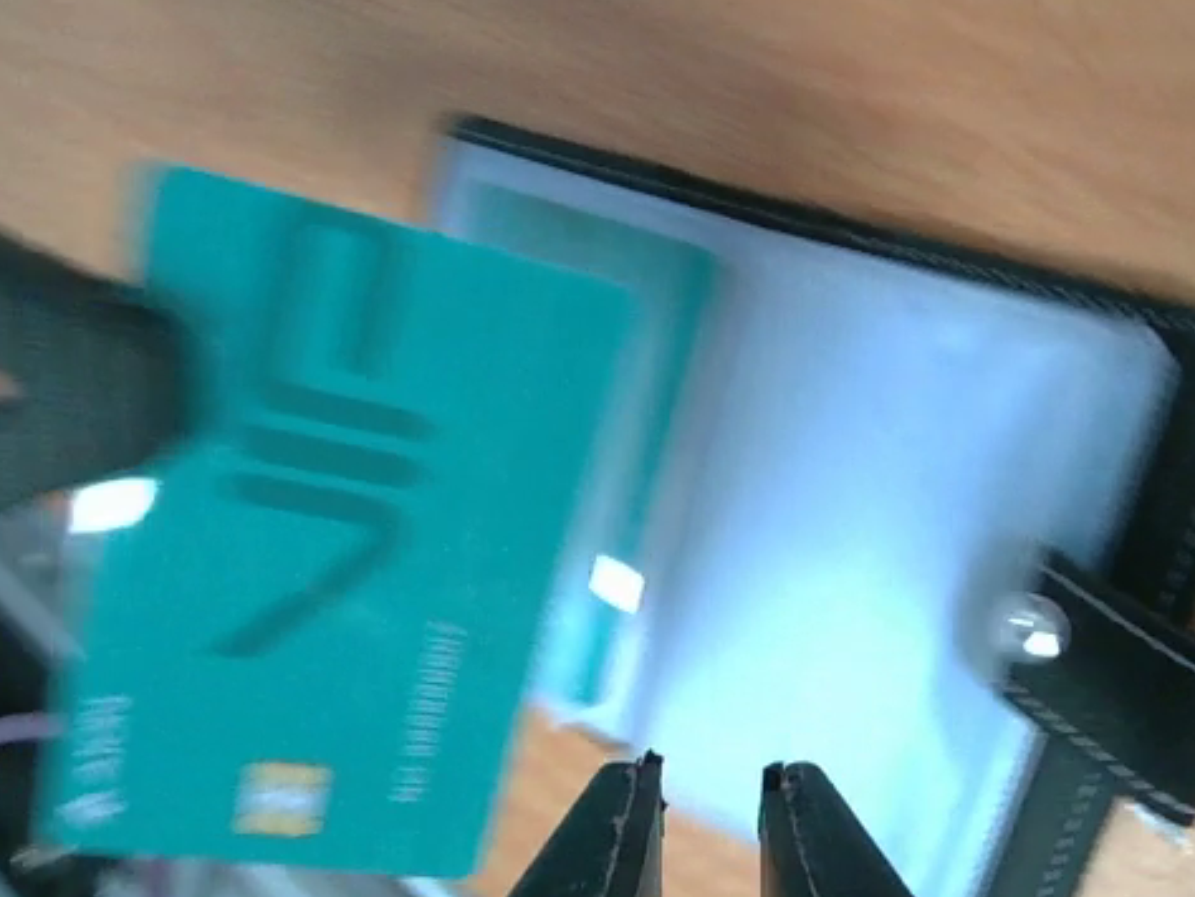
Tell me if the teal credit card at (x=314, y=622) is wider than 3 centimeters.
yes
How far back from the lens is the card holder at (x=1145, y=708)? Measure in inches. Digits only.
4.8
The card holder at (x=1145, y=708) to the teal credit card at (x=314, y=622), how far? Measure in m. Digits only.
0.102
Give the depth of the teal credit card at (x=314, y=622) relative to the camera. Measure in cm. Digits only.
12.0
